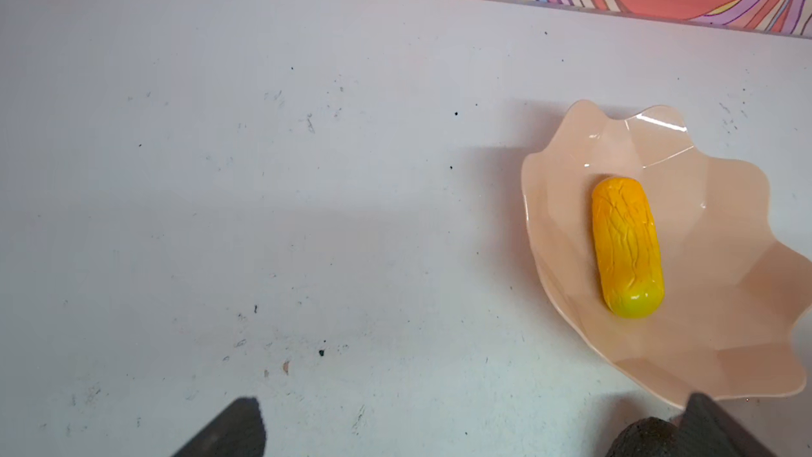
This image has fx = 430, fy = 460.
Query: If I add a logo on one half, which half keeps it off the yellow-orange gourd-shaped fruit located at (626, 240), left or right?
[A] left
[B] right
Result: A
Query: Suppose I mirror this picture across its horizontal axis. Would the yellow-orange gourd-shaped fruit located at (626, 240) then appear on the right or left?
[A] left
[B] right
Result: B
